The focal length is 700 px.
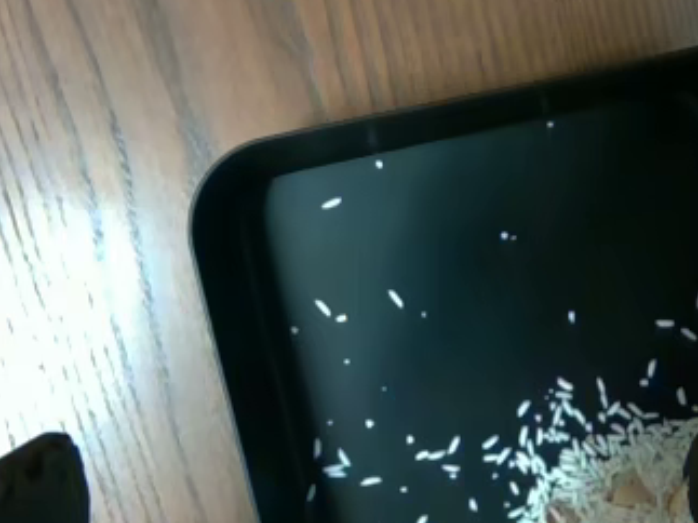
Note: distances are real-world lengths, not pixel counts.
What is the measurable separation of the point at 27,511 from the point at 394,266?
0.540ft

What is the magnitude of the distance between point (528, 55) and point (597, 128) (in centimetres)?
3.5

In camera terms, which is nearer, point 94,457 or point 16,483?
point 16,483

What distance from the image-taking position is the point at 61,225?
23.8cm

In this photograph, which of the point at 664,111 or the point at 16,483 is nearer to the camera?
the point at 16,483

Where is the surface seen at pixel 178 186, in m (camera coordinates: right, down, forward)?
(-0.057, -0.025, 0.238)

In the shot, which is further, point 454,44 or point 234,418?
point 454,44

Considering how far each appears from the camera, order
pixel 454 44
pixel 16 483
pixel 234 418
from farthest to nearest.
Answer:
pixel 454 44 → pixel 234 418 → pixel 16 483

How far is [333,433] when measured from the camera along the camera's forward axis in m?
0.245

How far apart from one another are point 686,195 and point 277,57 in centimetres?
15.0

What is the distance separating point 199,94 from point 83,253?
6.6 centimetres

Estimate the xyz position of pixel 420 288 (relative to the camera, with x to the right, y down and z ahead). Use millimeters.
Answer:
(25, 9, 241)

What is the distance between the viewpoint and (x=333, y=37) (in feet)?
0.767

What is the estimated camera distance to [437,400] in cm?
24.5

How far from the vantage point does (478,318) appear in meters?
0.242

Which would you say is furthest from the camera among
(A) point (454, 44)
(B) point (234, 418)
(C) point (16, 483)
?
(A) point (454, 44)

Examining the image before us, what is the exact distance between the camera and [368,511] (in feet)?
0.817

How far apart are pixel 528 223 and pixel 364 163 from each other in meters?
0.060

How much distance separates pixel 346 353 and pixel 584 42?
5.36 inches

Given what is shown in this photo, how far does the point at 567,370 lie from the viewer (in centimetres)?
24.6

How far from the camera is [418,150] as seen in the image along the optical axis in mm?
235

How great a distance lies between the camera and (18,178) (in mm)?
236

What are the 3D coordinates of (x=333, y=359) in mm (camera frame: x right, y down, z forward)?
(-5, 33, 242)
